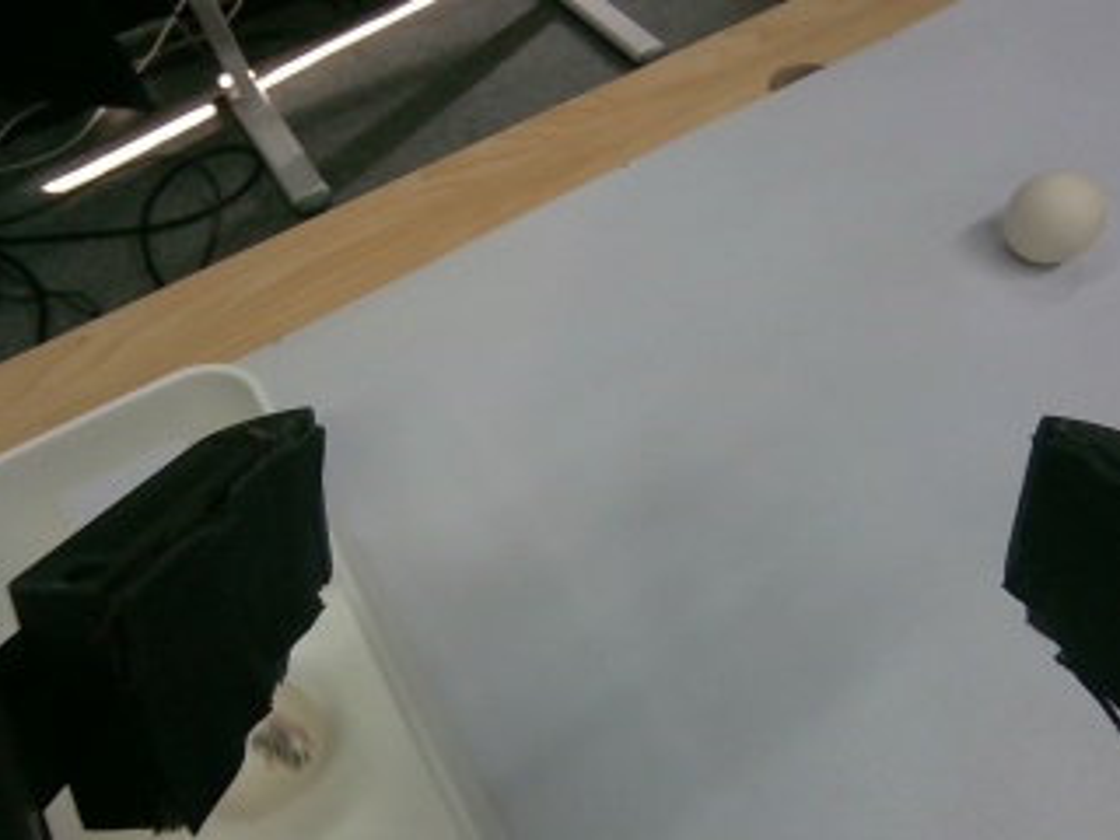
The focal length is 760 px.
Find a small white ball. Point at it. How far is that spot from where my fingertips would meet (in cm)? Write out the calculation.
Where the fingertips would meet: pixel (663, 471), depth ≈ 11.4 cm
Small white ball: pixel (1055, 215), depth ≈ 32.3 cm
Forward = object depth - fingertip depth = 32.3 - 11.4 = 20.9 cm
Right of the fingertips ≈ 18.6 cm
Down from the fingertips ≈ -9.6 cm
Total distance = sqrt(forward^2 + right^2 + down^2) = sqrt(20.9^2 + 18.6^2 + (-9.6)^2) = 29.6 cm
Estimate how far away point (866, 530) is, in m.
0.280
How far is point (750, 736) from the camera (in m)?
0.243
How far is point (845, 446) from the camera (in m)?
0.301
